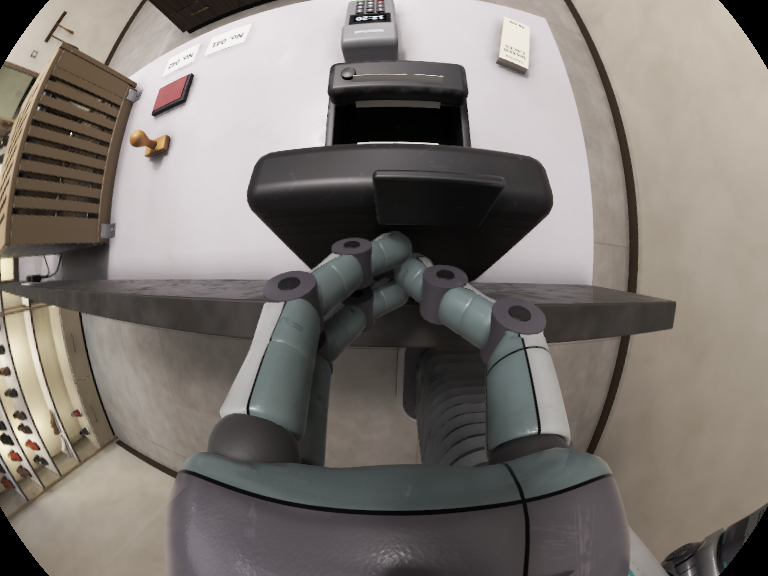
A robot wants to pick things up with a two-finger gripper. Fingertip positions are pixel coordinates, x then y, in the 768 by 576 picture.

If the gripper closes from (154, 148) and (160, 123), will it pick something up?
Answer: No

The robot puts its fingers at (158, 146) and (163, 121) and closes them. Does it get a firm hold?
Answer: No

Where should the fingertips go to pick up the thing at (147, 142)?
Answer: [[140, 154], [145, 130]]

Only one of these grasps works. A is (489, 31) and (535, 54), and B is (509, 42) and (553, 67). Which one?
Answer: A

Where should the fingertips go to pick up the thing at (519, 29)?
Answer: [[493, 37], [531, 53]]

